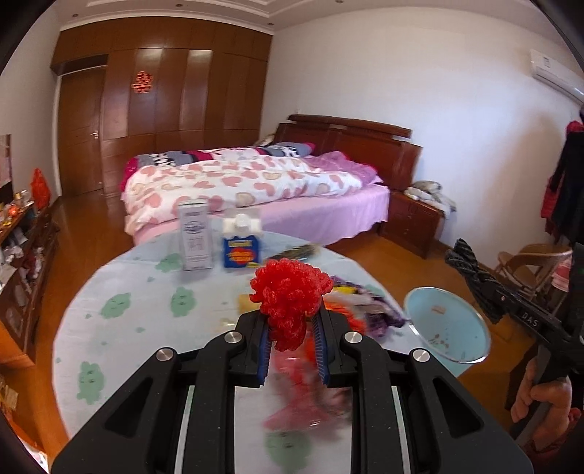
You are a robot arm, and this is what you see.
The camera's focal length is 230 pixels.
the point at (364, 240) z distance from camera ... 2.0 m
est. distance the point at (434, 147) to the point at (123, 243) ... 3.0 m
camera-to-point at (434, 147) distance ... 1.8 m
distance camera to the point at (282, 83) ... 3.0 m
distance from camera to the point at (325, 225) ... 1.4 m
